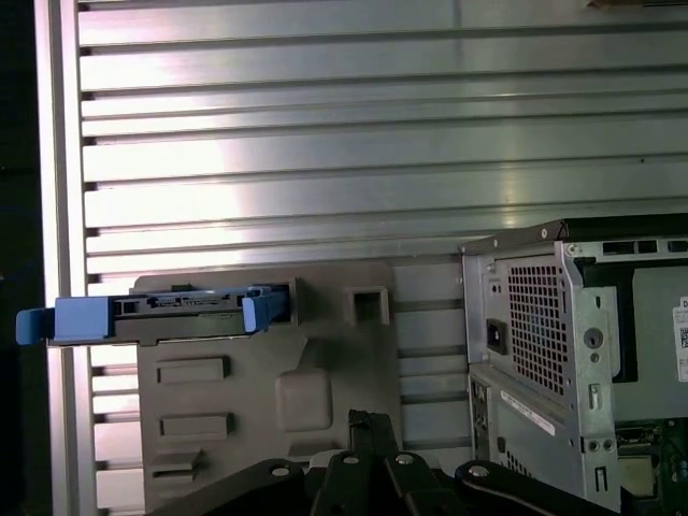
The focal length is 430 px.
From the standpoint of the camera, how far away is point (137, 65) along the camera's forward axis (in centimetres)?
36.9

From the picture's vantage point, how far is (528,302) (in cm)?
27.5

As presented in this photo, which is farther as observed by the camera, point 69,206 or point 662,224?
point 69,206

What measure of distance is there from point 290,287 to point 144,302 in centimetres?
12.6

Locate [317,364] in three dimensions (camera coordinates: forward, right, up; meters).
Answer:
(0.254, -0.016, -0.061)

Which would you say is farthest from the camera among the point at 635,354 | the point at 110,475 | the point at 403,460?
the point at 110,475

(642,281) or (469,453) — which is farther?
(469,453)

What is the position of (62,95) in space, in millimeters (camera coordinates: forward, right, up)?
(369, -247, 148)

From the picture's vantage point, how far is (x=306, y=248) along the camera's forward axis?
1.205ft

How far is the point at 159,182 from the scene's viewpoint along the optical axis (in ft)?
1.204

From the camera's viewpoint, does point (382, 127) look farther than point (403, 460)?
Yes

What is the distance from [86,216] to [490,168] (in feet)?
1.163

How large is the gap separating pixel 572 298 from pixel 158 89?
361 mm

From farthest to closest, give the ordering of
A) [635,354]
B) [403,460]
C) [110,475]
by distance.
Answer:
1. [110,475]
2. [635,354]
3. [403,460]

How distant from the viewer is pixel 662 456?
0.346 metres

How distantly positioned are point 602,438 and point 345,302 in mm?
210

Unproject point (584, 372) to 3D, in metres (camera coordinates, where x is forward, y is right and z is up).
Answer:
(0.195, 0.111, -0.051)

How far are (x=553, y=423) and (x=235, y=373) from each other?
242mm

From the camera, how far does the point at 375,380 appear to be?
0.360 metres

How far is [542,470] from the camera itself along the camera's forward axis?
0.768ft

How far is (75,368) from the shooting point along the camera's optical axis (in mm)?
360

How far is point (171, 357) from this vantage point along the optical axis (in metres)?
0.354

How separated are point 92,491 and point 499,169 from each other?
446 mm
